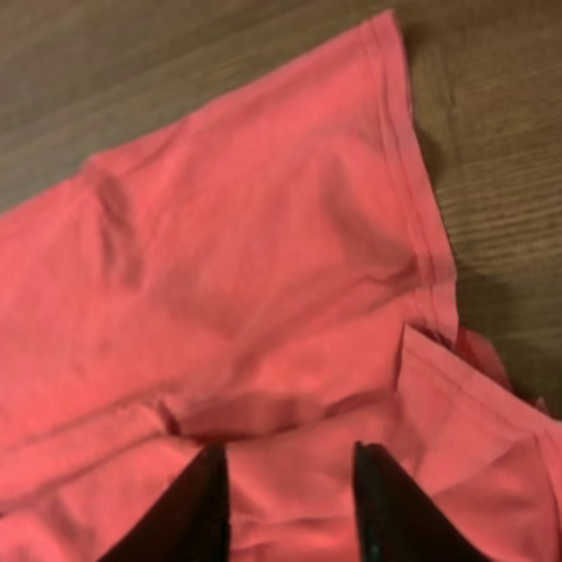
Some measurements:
Looking through the camera, the red fabric at 199,302 is about 26 centimeters away.
The red fabric at 199,302 lies to the gripper's left.
